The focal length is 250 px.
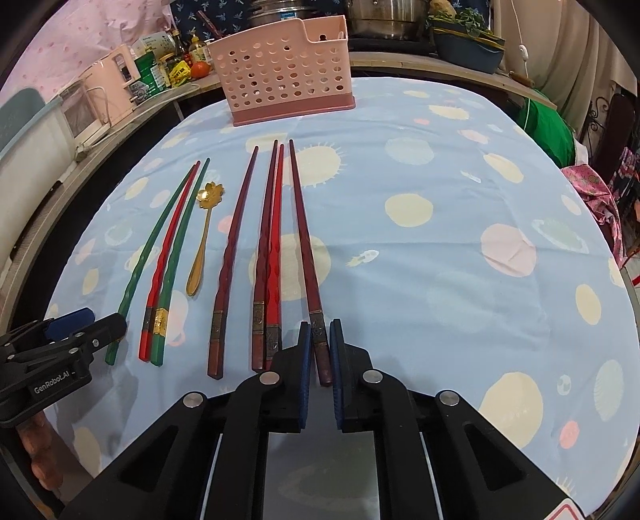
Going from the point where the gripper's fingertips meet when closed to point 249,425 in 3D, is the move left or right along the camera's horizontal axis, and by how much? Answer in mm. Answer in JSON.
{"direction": "left", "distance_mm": 19}

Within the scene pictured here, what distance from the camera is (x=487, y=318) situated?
115mm

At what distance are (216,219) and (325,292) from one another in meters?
0.12

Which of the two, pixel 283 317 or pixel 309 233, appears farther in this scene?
pixel 309 233

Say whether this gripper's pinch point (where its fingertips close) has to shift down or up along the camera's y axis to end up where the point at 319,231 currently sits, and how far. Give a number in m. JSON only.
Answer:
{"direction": "up", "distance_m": 0.062}

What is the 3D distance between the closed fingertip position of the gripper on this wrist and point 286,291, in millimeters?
36

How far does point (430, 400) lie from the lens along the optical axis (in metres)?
0.06

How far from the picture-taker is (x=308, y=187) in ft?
0.64

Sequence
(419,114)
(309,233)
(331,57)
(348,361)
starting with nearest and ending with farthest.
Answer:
1. (348,361)
2. (309,233)
3. (331,57)
4. (419,114)

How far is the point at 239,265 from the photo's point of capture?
0.530ft

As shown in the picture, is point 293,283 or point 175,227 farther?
point 175,227

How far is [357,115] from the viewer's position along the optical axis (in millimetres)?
268

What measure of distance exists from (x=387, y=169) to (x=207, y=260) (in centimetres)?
16.2

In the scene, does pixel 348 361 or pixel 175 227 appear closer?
pixel 348 361

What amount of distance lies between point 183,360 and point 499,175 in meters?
0.30

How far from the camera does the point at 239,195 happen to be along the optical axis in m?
0.20

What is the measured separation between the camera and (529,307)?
0.11 meters

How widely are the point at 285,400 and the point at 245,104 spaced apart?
370 mm

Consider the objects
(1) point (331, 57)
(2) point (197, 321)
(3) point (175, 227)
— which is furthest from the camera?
(1) point (331, 57)

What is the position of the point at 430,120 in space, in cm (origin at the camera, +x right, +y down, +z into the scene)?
(13.6, -18.6, 24.8)

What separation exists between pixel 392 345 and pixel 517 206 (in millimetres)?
162

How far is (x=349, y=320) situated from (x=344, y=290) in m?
0.02

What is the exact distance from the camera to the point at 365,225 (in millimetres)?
165

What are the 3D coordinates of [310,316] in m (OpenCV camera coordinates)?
(-0.006, 0.026, 0.133)

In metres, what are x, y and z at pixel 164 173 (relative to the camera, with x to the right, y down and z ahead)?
(-0.216, -0.131, 0.271)

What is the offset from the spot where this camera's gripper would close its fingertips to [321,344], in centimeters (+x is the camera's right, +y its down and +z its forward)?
(-0.1, 0.2, -0.7)

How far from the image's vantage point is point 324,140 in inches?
9.30
